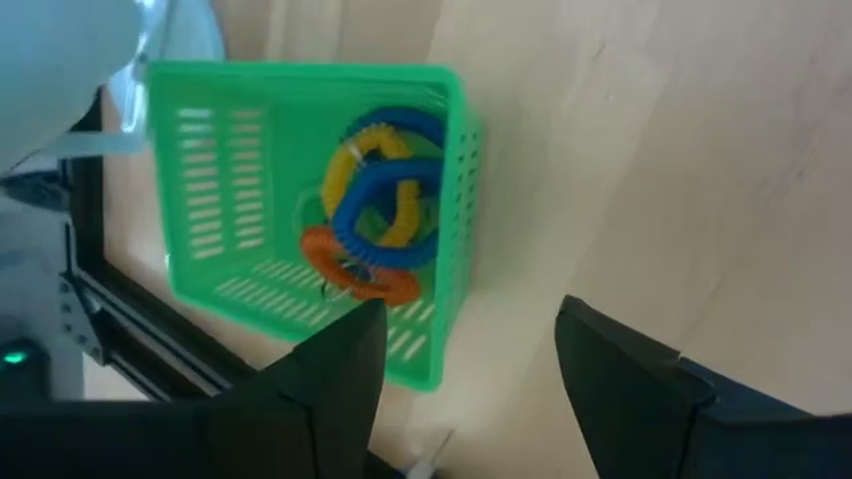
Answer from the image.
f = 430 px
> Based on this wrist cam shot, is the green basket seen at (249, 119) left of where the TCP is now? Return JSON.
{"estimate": true}
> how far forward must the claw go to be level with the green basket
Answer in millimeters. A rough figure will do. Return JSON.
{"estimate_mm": 138}
